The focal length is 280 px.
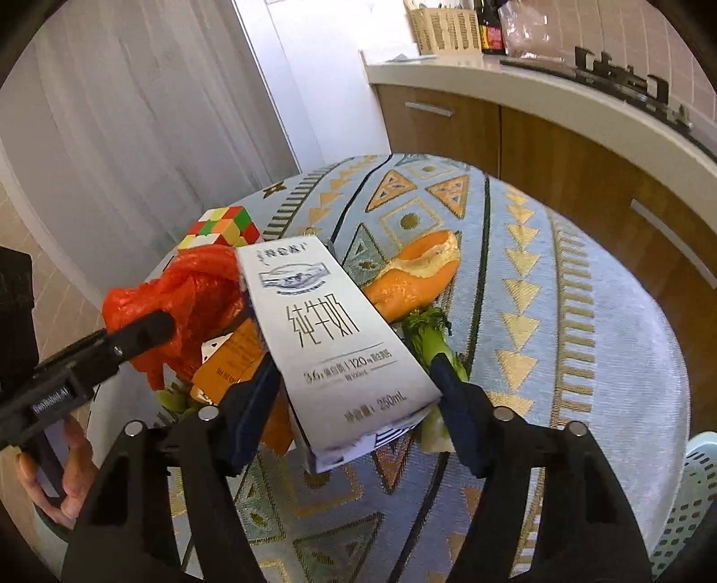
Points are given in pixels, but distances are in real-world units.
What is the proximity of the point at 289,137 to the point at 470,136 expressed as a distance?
0.409m

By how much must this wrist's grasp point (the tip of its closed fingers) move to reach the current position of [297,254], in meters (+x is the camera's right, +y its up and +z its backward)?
(-0.036, 0.058, -0.029)

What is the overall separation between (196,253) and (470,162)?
0.468 metres

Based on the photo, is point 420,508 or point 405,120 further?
point 405,120

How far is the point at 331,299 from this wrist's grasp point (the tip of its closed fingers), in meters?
0.036

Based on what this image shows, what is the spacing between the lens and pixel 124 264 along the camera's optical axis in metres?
0.822

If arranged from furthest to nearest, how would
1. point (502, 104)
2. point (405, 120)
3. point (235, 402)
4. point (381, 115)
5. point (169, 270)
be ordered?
point (381, 115) → point (405, 120) → point (502, 104) → point (169, 270) → point (235, 402)

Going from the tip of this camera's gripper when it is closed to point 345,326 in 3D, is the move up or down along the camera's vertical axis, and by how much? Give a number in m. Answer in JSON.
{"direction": "up", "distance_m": 0.022}

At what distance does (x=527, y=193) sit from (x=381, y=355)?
15.34 inches

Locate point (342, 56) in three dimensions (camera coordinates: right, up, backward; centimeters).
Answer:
(-3.7, 55.2, -47.2)

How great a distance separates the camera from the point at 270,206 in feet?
1.004

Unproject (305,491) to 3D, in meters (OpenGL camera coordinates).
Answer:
(-0.030, -0.116, -0.128)

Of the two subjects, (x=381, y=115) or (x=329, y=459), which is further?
(x=381, y=115)

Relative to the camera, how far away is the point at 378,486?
12.2 cm

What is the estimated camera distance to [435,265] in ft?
0.551

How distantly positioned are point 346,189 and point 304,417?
0.248m

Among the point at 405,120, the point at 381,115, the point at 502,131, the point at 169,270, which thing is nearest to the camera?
the point at 169,270

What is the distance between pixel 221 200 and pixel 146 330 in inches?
37.76

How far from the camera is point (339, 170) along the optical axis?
322 mm

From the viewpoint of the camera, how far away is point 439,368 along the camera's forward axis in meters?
0.102

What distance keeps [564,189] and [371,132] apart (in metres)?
0.522

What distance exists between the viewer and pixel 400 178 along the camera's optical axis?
10.76 inches

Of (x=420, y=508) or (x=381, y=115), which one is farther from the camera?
(x=381, y=115)

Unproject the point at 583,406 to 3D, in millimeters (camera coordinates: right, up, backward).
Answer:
(132, -67, -111)

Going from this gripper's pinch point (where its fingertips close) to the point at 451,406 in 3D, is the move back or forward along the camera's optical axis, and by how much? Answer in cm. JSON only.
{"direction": "back", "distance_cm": 4.4}

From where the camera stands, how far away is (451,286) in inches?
7.24

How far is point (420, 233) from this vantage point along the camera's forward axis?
21.7cm
